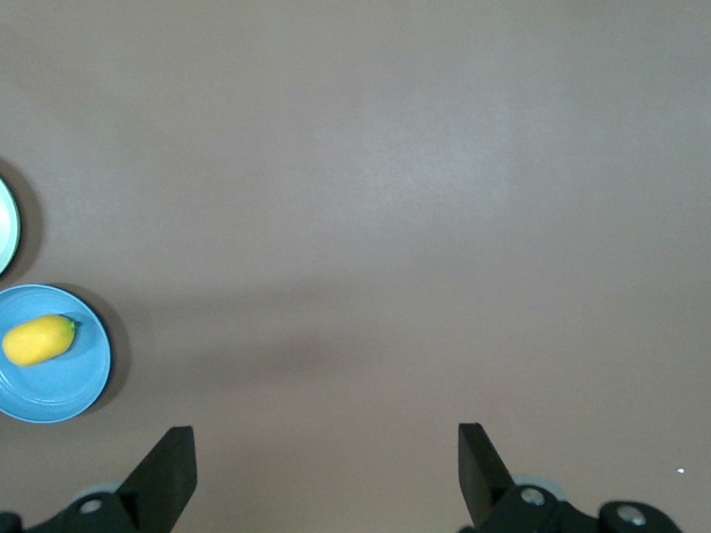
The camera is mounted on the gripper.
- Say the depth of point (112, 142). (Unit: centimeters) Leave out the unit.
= 60.6
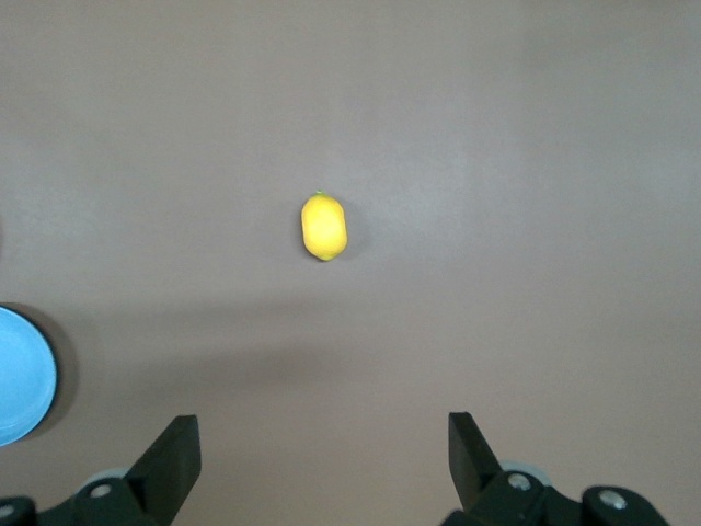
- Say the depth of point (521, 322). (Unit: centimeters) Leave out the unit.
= 60.3
